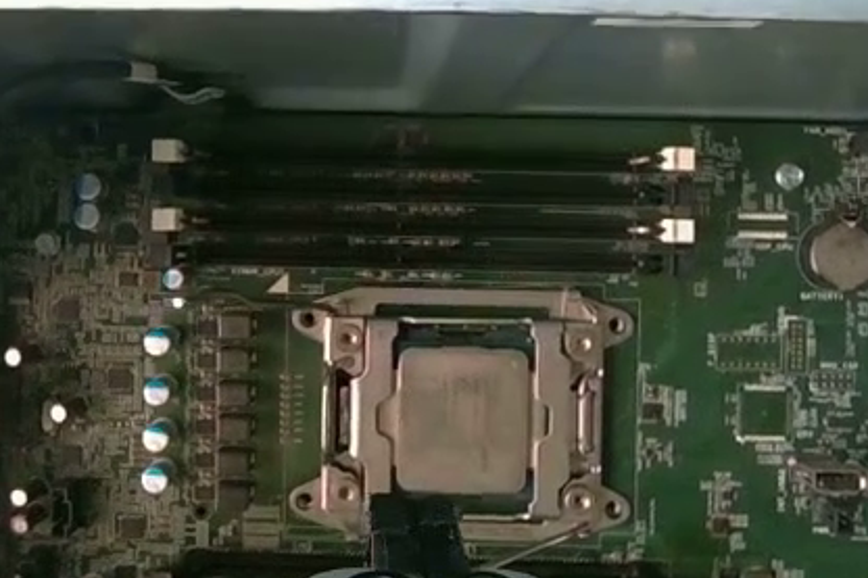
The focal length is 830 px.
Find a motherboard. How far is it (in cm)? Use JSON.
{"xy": [629, 336], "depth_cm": 25.0}
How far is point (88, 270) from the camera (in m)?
0.256
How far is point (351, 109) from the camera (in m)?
0.252
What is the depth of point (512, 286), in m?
0.252
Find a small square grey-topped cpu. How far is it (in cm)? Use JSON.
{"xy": [462, 422], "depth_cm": 24.4}
